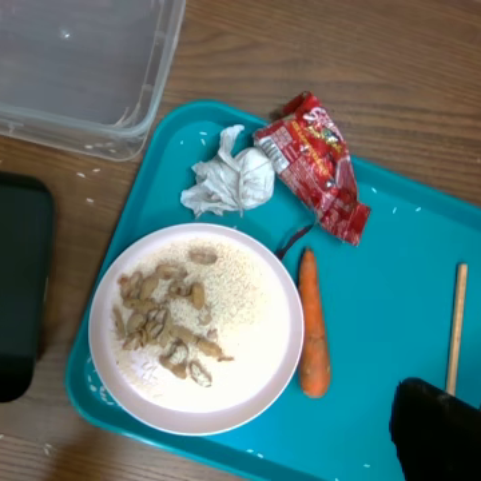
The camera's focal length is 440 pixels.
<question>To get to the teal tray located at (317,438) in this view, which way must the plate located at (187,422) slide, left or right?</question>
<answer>Right.</answer>
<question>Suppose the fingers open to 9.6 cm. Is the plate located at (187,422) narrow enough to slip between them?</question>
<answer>No.</answer>
